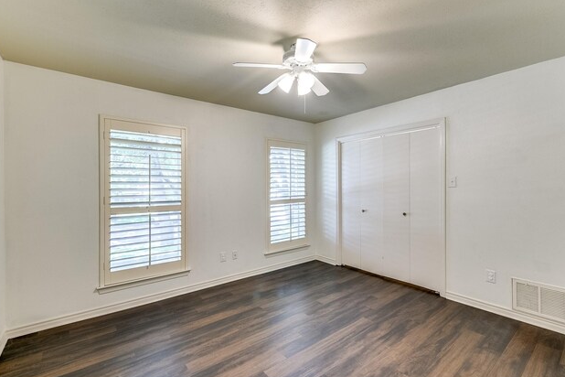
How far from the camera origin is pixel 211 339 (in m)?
2.24

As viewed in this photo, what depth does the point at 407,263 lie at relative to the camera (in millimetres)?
3385

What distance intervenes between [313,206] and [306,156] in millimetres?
866

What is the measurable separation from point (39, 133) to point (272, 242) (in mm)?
2917

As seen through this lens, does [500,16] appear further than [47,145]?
No

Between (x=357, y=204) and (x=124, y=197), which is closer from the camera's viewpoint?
(x=124, y=197)

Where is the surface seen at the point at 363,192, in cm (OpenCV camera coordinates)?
(120, 6, 388)

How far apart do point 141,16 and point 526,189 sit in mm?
3427

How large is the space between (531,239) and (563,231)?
0.73 ft

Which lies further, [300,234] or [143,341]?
[300,234]

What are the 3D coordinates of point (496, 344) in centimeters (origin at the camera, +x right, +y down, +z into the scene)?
(173, 126, 213)

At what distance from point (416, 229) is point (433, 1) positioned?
248 cm

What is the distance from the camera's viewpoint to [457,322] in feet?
8.11

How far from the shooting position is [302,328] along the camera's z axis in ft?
7.87

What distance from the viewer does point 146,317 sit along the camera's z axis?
8.56 ft

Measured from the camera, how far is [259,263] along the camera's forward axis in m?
3.85

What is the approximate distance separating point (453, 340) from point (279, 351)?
1450 millimetres

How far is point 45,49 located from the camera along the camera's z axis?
80.6 inches

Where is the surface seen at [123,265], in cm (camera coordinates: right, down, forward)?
(-164, 80, 272)

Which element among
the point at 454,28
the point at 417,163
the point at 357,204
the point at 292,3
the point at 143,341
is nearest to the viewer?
the point at 292,3

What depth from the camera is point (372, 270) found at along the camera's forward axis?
380cm

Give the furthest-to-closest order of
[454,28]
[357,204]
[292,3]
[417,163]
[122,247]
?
[357,204], [417,163], [122,247], [454,28], [292,3]

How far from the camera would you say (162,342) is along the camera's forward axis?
219cm
